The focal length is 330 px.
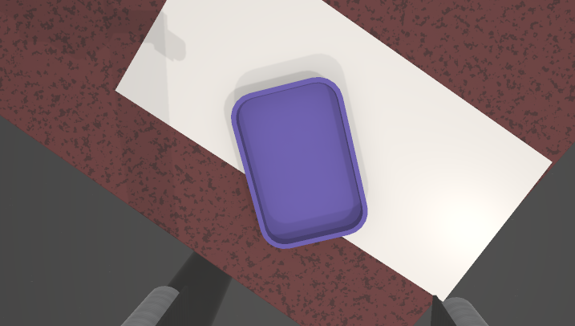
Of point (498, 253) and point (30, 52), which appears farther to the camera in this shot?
point (498, 253)

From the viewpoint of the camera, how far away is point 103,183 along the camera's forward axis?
415 millimetres

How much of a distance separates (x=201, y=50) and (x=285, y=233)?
0.236 metres

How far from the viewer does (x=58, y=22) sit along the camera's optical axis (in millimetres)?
386

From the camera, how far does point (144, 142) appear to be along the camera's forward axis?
0.404m

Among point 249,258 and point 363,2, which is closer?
point 363,2

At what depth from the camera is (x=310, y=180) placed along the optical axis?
0.397 m

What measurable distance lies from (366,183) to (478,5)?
23.6 cm

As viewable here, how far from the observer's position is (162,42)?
382 mm

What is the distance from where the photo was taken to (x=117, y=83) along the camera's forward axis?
39.4cm

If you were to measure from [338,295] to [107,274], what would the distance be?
96.9cm

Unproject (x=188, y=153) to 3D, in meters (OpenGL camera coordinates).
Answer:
(-0.117, 0.011, -0.403)

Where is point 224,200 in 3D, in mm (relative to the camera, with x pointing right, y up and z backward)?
(-75, -45, -410)

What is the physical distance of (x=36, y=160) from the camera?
106.8 cm

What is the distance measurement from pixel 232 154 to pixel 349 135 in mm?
139

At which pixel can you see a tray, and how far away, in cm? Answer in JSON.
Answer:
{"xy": [300, 162], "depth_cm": 39.4}

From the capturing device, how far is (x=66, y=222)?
1.097 meters
